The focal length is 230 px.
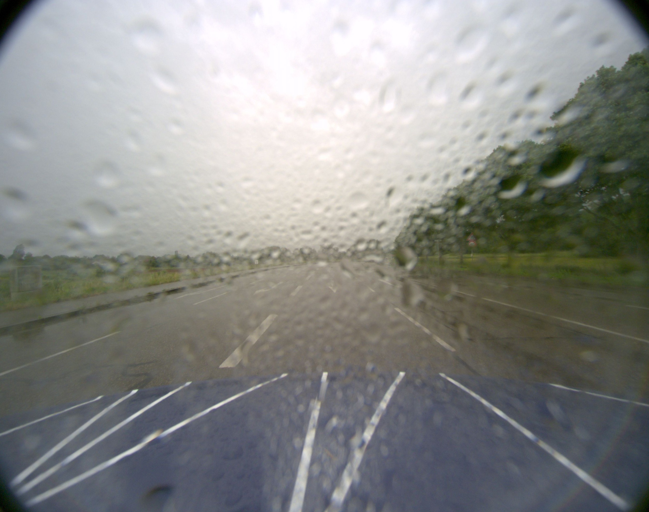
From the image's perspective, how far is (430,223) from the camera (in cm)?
3891

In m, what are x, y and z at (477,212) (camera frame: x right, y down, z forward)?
(14.79, -4.48, 22.25)

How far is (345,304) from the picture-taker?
790 centimetres

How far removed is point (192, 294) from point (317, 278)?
8078 mm

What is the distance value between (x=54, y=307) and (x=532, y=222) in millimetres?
30223

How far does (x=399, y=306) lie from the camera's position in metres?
7.39

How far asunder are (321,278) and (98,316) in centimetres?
1176

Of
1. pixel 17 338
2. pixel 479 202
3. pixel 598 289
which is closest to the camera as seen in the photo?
pixel 17 338

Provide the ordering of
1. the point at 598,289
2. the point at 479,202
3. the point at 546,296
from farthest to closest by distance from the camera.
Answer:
1. the point at 479,202
2. the point at 598,289
3. the point at 546,296

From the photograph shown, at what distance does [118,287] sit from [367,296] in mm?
13421

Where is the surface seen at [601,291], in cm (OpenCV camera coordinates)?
(1151, 138, 950)

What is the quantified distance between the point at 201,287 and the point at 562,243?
10469cm

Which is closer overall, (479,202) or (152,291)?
(152,291)

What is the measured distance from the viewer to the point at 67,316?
7116mm

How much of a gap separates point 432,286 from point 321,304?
22.6 feet

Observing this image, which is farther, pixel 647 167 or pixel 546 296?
pixel 647 167

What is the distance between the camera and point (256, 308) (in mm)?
7722

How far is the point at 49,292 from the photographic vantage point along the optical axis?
10.9 metres

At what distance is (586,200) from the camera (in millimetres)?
15471

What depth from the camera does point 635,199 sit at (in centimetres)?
1235

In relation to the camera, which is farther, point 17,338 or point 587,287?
point 587,287

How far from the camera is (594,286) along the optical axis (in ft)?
32.7

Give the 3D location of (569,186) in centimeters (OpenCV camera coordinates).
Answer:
(1463, -432, 1370)
